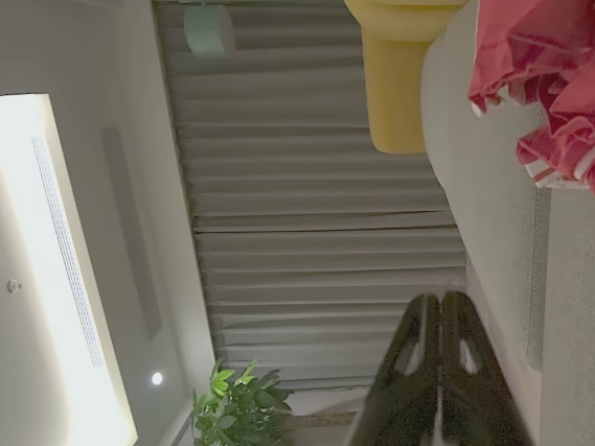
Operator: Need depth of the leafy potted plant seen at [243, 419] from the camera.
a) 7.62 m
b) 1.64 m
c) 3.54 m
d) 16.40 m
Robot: c
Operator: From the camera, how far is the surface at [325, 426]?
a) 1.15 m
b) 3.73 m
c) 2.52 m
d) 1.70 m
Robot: b
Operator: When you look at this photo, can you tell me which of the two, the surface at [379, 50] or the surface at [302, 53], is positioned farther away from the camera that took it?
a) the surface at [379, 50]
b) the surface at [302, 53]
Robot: b
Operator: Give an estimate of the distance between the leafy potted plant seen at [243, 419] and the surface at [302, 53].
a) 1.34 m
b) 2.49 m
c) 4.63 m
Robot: b
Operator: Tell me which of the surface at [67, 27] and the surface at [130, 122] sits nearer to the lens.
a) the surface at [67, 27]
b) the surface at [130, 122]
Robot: a
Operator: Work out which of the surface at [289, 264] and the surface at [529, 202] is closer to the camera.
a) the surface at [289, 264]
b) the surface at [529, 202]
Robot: b
